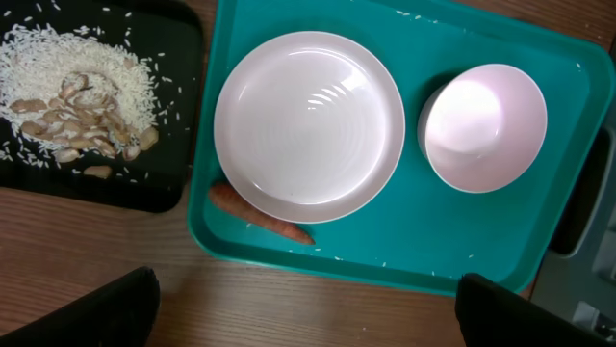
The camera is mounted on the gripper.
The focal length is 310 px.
[request] Tell me if point 460,135 is nearer to the camera than 200 millimetres. Return a boolean.
[reply] false
[request] How far away from the viewer does point 134,78 sit in millimetres?
[reply] 295 millimetres
[request] Find the depth of point 570,77. (Unit: millimetres)
[reply] 334 millimetres
[request] distance camera point 500,128
(Unit: millimetres)
[reply] 332 millimetres
[request] What's the z-distance of point 374,16 from the camera in millimetres?
[reply] 303 millimetres
[request] distance from camera to point 69,155 in millimetres?
[reply] 306 millimetres
[request] Guess how far point 192,65 is from the lens. (Unit: millimetres)
[reply] 298 millimetres
